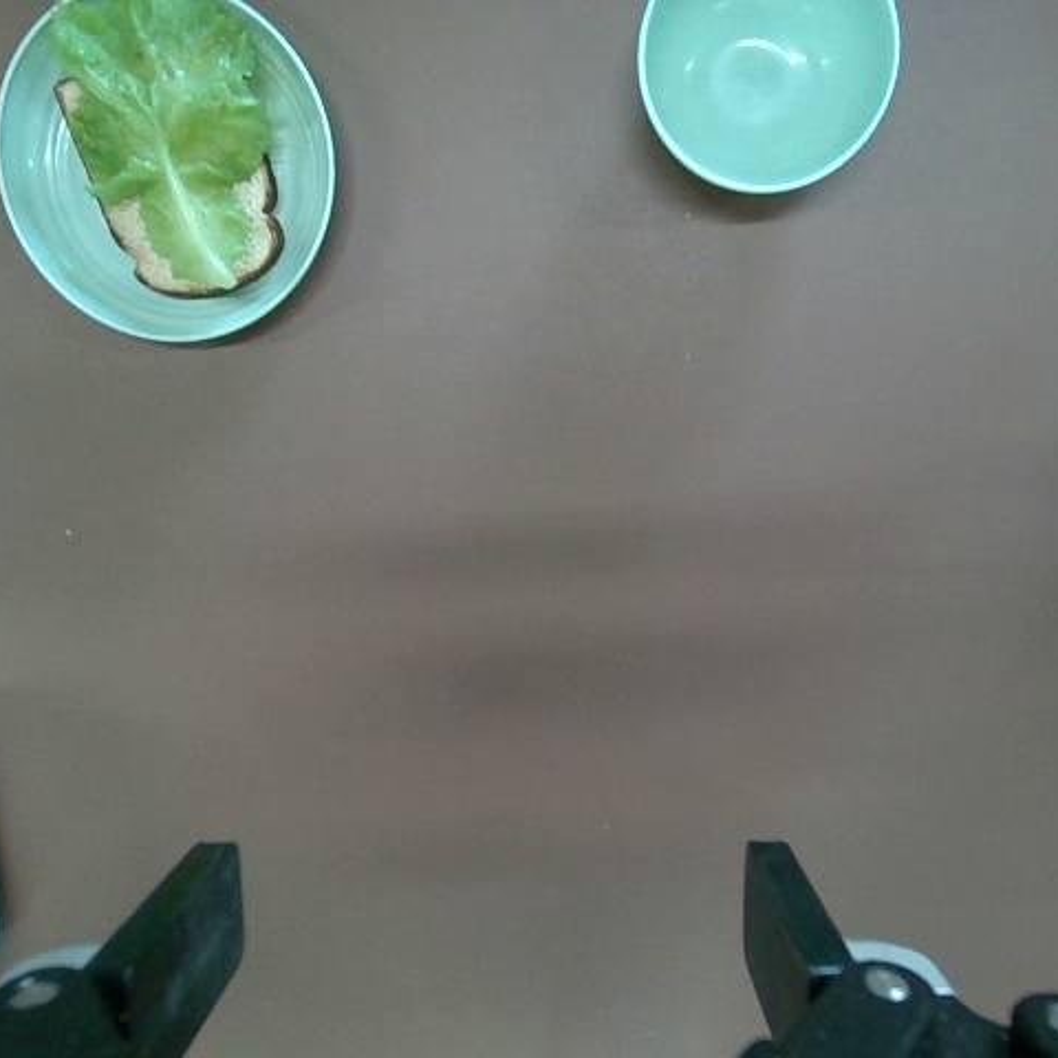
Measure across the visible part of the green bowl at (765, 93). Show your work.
Real size ≈ 13.3 cm
Edge pixels: (642, 96), (889, 96)
Size in pixels = 889 − 642 = 247 px
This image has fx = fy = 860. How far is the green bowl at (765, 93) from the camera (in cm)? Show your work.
Depth = focal length × real size ÷ size in pixels = 860 × 13.3 ÷ 247 = 46.3 cm
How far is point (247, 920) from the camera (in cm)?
61.5
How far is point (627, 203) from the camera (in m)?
0.506
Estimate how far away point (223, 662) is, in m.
0.575
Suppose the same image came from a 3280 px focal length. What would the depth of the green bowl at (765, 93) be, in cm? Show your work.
Depth = focal length × real size ÷ size in pixels = 3280 × 13.3 ÷ 247 = 176.6 cm
